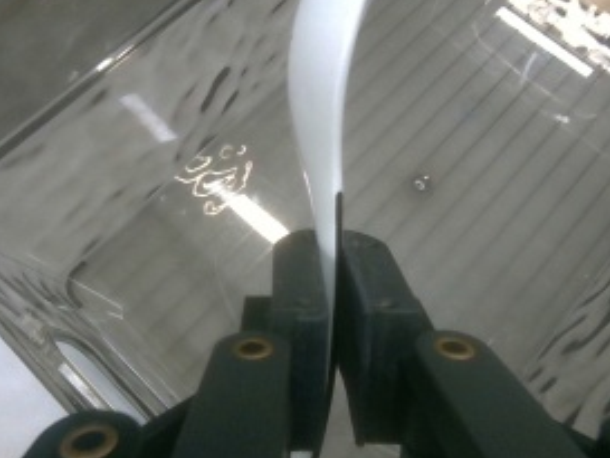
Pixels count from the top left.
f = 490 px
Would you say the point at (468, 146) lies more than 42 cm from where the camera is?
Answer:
nope
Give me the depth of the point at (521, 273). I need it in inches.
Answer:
7.5 in
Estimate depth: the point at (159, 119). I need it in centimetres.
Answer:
15.9 cm
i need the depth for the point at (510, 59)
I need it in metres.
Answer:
0.223 m
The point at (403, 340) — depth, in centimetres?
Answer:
7.4 cm
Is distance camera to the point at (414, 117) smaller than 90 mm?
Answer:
nope
